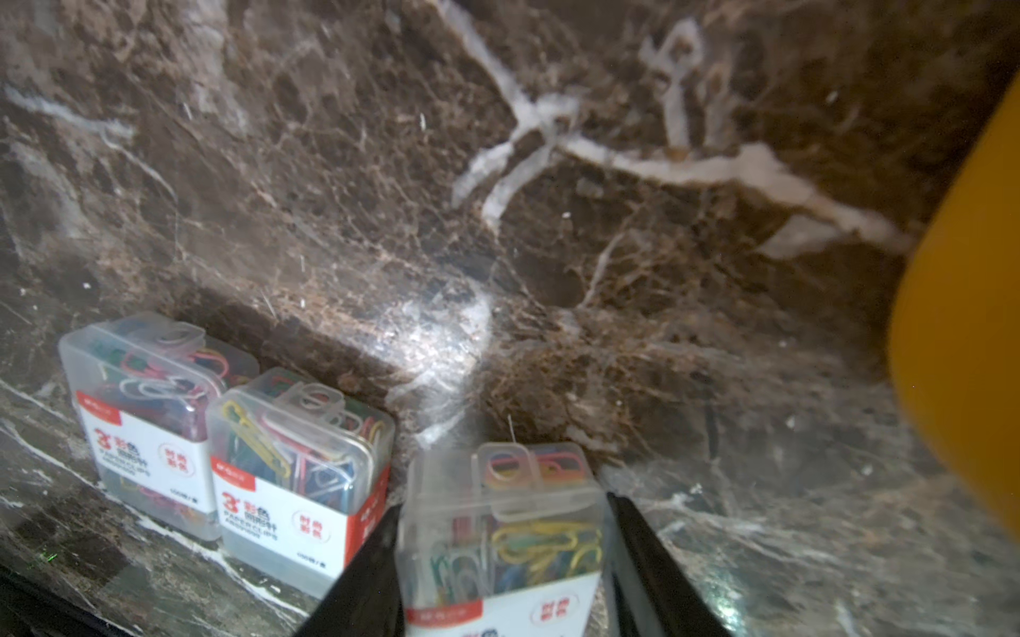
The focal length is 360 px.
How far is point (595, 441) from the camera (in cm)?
10.4
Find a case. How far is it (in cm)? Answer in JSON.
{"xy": [146, 370], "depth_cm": 11.0}
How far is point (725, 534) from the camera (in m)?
0.105
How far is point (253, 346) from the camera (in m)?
0.124
